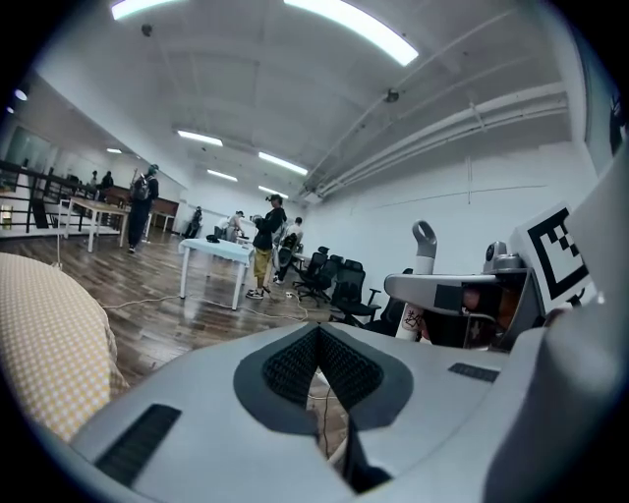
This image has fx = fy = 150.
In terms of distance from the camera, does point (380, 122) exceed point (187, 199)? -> no
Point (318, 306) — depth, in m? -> about 2.83 m
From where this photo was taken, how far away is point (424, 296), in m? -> about 0.11 m
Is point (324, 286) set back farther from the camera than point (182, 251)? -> yes
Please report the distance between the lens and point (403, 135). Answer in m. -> about 2.14 m
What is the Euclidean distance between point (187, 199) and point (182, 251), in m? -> about 5.92 m
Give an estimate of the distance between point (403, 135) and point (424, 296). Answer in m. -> about 3.36 m
